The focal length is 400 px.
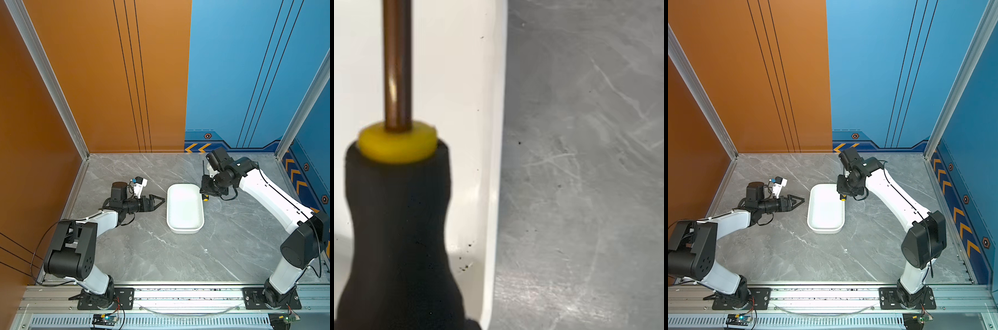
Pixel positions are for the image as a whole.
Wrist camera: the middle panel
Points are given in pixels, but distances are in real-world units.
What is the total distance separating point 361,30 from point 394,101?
0.736 feet

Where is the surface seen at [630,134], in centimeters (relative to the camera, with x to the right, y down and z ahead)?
(7.7, -1.9, 26.4)

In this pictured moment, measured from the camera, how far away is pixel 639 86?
10.13 inches

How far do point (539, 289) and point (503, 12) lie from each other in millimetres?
183

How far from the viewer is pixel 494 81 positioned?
20.2 cm

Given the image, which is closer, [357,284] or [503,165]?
[357,284]

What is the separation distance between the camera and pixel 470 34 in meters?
0.259

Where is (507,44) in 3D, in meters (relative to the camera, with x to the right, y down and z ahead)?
(0.004, -0.074, 0.258)

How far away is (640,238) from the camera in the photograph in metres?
0.279

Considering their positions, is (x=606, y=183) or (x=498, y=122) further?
(x=606, y=183)

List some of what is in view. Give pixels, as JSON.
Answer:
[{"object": "screwdriver", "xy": [398, 213]}]

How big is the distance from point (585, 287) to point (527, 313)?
1.75 inches

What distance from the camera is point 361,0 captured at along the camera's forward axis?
0.260 meters

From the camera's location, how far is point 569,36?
25.4 cm

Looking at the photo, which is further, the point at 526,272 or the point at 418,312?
the point at 526,272

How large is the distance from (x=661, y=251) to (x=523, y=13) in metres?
0.163

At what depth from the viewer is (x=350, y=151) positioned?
7.3 cm

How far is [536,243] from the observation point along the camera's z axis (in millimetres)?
288
